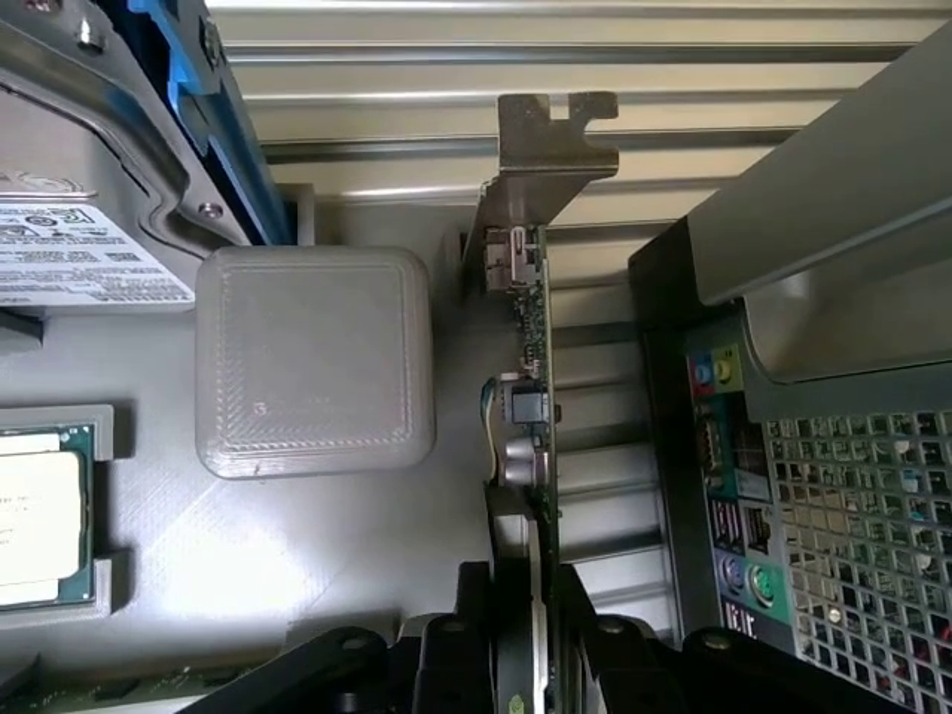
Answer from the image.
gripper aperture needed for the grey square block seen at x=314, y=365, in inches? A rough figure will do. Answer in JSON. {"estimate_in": 1}
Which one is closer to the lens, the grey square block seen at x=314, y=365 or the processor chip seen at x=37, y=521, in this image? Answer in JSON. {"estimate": "grey square block"}
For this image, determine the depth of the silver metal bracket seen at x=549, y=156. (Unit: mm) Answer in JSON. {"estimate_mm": 102}
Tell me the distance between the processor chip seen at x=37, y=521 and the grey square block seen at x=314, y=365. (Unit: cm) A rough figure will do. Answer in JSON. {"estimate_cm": 16}
